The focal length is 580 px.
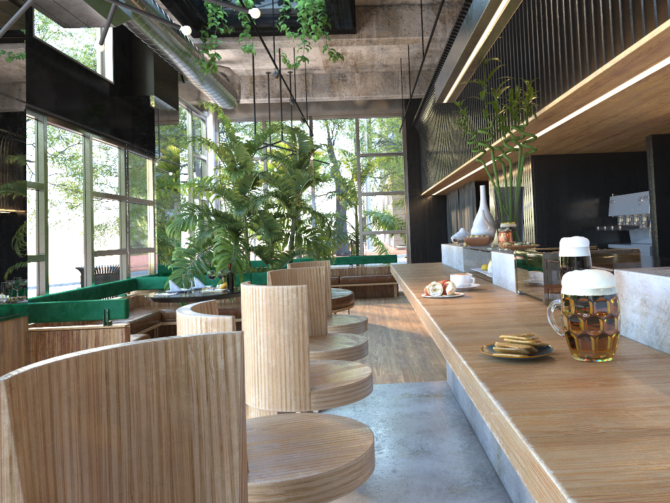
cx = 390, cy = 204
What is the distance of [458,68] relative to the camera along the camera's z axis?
363cm

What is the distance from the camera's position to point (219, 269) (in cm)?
726

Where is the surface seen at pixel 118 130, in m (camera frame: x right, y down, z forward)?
(-3.44, -0.94, 7.35)

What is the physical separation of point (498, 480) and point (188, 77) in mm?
6822

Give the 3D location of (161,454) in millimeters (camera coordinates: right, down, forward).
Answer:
(-434, 473, 1102)

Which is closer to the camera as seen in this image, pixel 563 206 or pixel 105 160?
pixel 563 206

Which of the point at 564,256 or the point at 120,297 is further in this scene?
the point at 120,297

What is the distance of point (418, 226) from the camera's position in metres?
11.9

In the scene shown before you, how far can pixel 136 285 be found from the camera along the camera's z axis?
24.9 feet

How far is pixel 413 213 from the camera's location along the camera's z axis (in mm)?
11935

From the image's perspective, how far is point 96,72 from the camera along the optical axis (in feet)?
22.1

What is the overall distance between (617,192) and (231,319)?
17.1 ft

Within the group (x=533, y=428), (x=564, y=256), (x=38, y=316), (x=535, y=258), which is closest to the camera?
(x=533, y=428)

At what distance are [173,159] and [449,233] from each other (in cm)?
538

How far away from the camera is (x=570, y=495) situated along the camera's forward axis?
21.9 inches

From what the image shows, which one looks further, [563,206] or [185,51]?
[185,51]

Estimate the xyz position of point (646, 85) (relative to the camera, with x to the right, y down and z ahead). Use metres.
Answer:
(1.35, -0.63, 3.06)

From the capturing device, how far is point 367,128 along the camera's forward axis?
481 inches

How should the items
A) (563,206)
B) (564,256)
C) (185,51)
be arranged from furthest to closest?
(185,51) → (563,206) → (564,256)

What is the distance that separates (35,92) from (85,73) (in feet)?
3.58

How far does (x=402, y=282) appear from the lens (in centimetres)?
305

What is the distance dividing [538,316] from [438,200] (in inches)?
406

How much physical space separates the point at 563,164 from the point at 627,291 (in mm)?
4766
